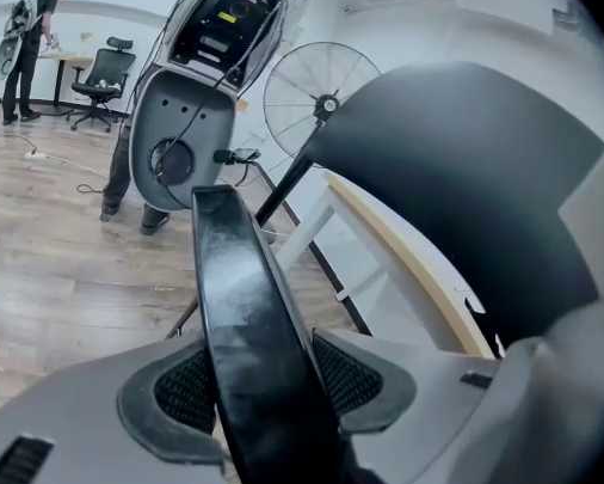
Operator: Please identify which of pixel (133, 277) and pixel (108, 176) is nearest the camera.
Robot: Pixel (133, 277).
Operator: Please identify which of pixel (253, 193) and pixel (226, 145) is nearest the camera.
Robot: Pixel (226, 145).
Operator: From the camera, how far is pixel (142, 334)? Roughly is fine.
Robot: Approximately 47 centimeters.
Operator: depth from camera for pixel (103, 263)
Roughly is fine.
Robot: Approximately 50 centimeters.
